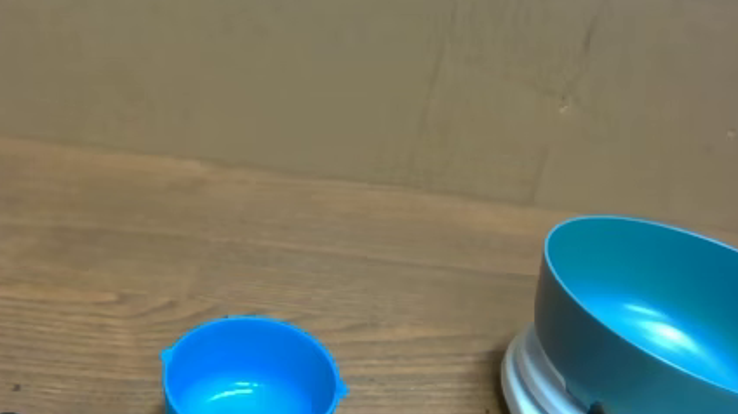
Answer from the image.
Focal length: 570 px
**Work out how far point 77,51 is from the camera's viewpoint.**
21.5 inches

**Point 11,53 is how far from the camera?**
21.2 inches

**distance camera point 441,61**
23.4 inches

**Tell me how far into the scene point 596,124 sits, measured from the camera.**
25.3 inches

